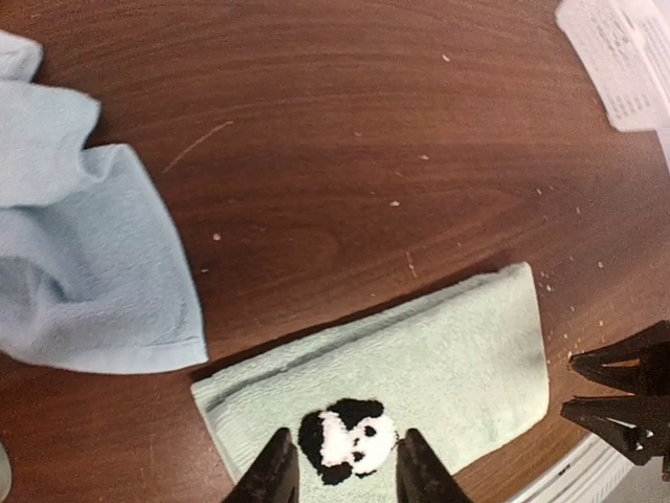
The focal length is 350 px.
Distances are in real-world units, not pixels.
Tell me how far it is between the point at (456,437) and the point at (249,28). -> I get 34 cm.
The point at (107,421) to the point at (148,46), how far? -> Just about 25 cm.
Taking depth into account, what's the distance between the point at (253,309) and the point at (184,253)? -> Estimated: 5 cm.
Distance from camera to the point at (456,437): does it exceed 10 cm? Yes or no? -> Yes.
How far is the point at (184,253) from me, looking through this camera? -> Close to 20 cm.
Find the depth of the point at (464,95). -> That's 28 cm.
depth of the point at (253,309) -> 21 cm or so.
